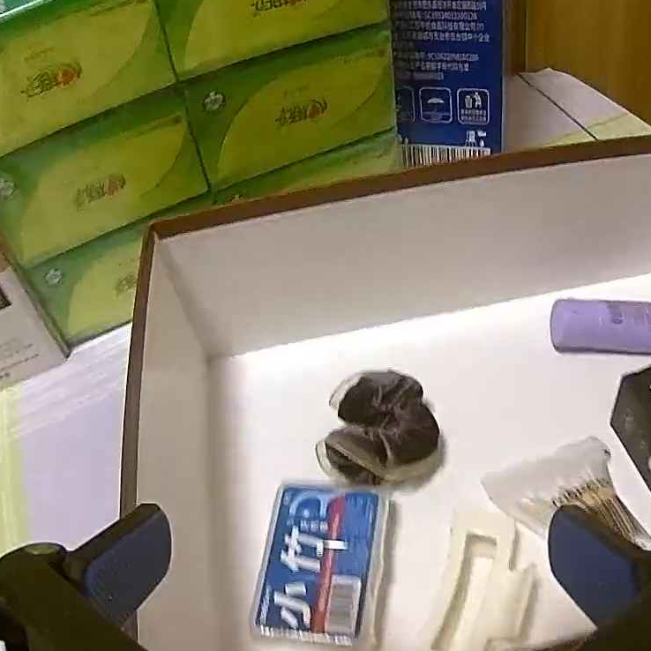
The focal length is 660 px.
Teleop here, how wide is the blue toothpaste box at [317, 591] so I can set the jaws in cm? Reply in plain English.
Close to 5.4 cm.
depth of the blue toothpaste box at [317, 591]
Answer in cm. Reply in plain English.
Somewhere near 28.1 cm.
